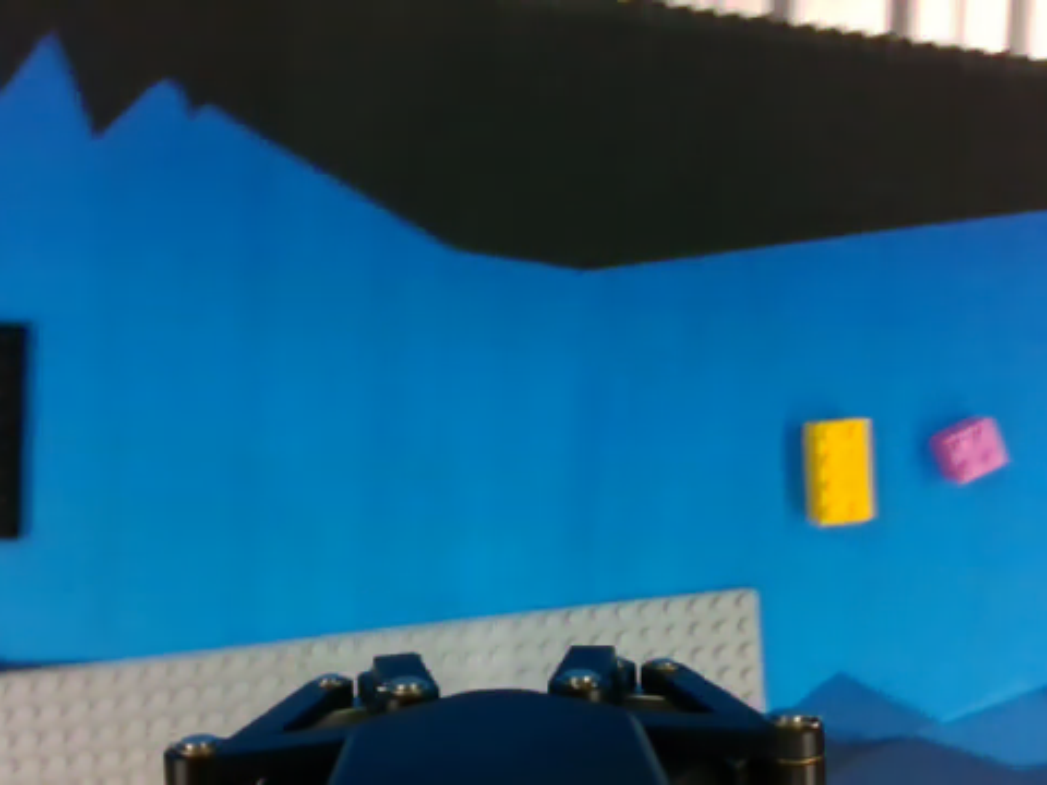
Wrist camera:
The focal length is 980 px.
Which way should the pink block at <967, 445> slide to get farther from the centre of the photo, left or right?
right
Going by the picture, should the pink block at <967, 445> be shifted right or left to make it less off-centre?
left
